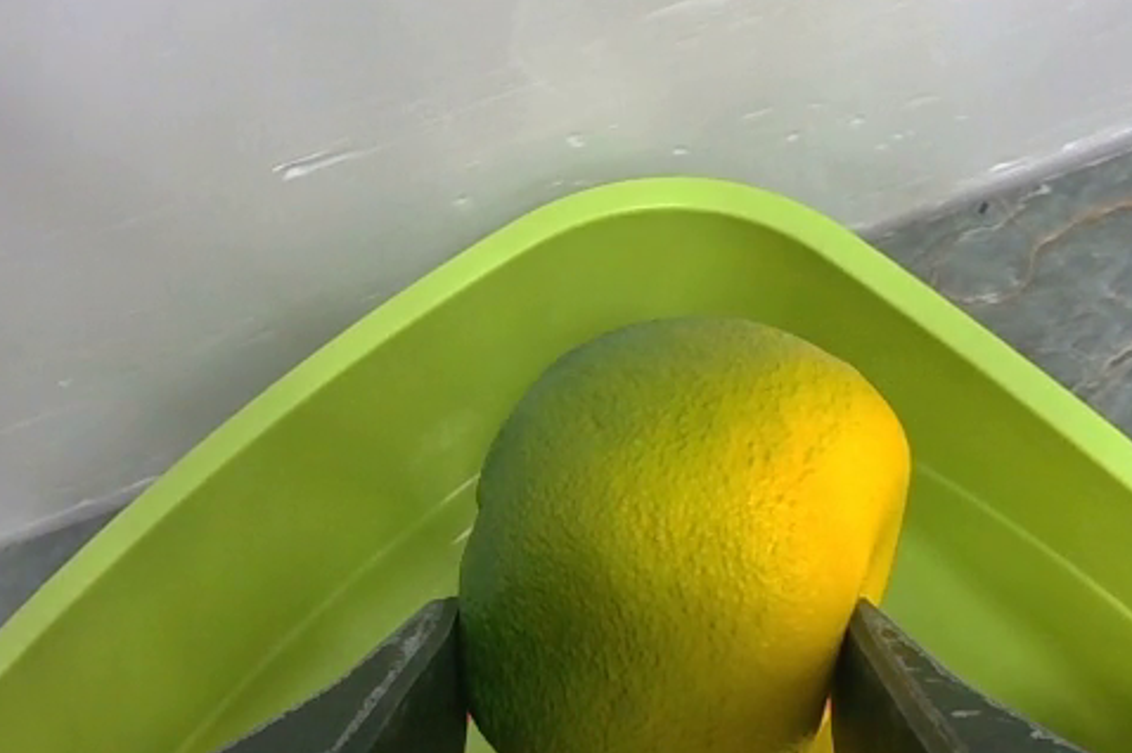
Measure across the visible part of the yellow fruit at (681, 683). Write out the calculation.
True size ≈ 4.7 cm
Endpoints: (466, 670), (825, 693)
Size in pixels = √((825 - 466)² + (693 - 670)²) = 360 px
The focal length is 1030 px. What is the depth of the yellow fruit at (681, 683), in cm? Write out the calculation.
Distance from the camera = focal length × true size / size in pixels = 1030 × 4.7 / 360 = 13.4 cm
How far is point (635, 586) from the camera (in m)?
0.12
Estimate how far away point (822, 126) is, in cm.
26.1
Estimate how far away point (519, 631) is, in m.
0.13
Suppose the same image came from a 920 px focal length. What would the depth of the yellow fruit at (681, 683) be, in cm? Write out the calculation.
Distance from the camera = focal length × true size / size in pixels = 920 × 4.7 / 360 = 12.0 cm
